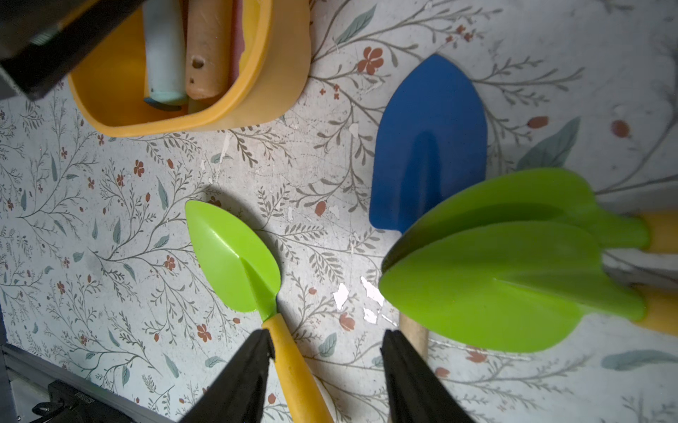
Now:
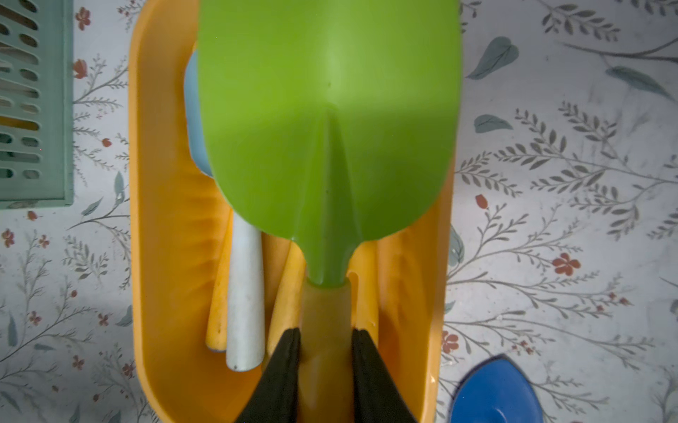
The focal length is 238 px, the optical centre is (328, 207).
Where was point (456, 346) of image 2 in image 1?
[382, 66]
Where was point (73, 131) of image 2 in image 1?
out of view
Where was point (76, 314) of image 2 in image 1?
[86, 142]
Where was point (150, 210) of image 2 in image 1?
out of view
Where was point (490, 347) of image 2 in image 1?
[421, 54]
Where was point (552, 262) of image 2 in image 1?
out of view
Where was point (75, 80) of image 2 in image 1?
out of view
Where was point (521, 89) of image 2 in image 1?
out of view
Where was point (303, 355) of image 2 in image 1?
on the gripper
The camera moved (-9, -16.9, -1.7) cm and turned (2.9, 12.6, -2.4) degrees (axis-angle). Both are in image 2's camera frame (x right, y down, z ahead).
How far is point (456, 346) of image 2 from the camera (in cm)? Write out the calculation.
In image 1: (382, 66)
Lens distortion: small, but non-square pixels can throw off triangulation
Estimated depth ≈ 17.3 cm
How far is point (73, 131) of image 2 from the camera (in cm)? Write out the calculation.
In image 1: out of view, so can't triangulate
Estimated depth ≈ 21.6 cm
